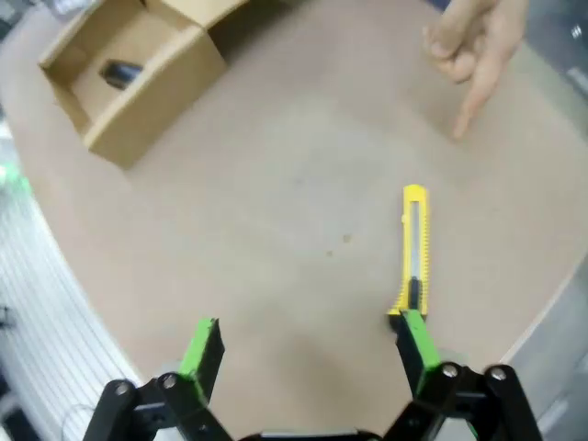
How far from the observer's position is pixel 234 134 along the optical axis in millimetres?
361

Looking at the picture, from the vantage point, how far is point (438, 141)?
32.4 cm

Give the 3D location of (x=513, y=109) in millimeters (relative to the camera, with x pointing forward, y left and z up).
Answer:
(314, -258, 140)

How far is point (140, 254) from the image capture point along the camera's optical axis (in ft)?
1.179

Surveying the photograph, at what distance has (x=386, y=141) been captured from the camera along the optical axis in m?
0.333

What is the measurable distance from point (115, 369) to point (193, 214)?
0.358 meters

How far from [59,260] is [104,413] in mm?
620

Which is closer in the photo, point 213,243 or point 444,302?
point 444,302

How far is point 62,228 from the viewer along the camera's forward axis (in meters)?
0.386

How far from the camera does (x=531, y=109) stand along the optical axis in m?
0.310

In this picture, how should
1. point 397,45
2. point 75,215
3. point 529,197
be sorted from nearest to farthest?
point 529,197 → point 397,45 → point 75,215

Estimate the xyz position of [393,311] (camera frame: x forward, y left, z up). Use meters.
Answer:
(0.303, -0.096, -0.081)

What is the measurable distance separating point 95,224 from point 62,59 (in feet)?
0.892

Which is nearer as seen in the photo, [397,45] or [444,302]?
[444,302]

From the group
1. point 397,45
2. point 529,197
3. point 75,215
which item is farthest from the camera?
point 75,215

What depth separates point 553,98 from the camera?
307 mm

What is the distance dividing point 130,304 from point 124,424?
316 mm

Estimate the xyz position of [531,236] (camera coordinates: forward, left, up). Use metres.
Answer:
(0.296, -0.258, -0.009)

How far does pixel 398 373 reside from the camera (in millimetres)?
302

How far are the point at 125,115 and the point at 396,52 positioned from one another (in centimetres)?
31.7

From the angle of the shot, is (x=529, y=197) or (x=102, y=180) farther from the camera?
(x=102, y=180)

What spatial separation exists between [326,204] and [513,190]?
0.681ft

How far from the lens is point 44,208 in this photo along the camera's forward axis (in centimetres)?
39.8
